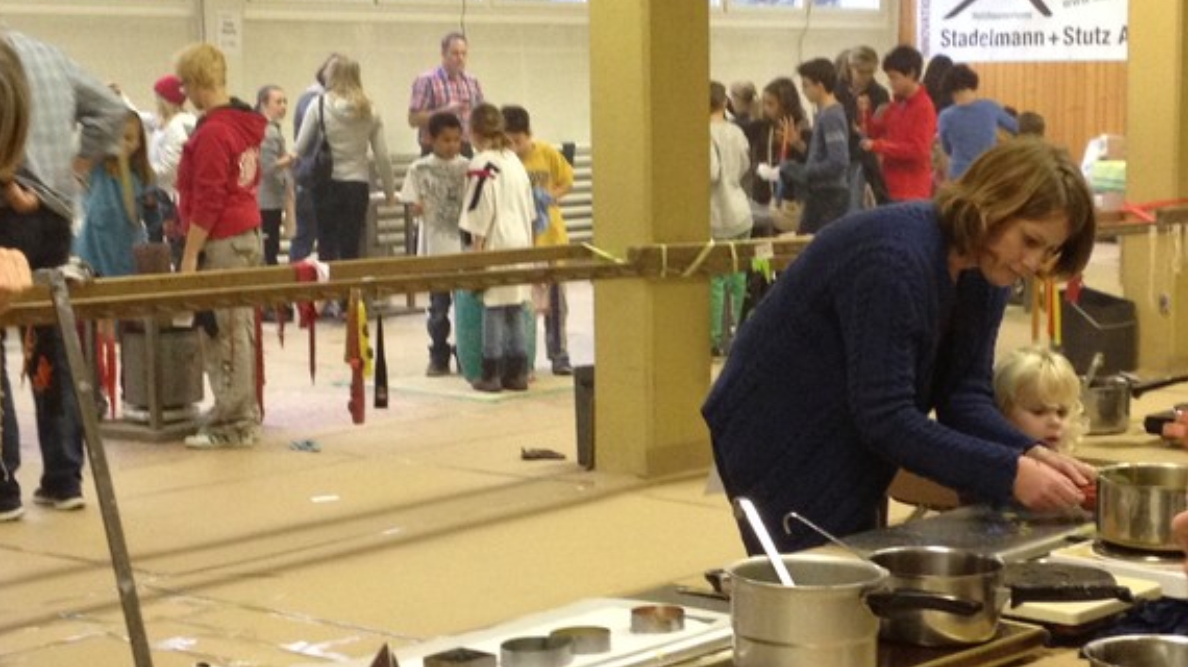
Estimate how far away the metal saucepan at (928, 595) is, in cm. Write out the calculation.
Opposite edges: (876, 596), (1002, 596)
True size ≈ 16.1 cm
Apparent size = 1002 − 876 = 126 px
Focal length ≈ 2340 px
Depth = focal length × true size / apparent size = 2340 × 16.1 / 126 = 299.0 cm
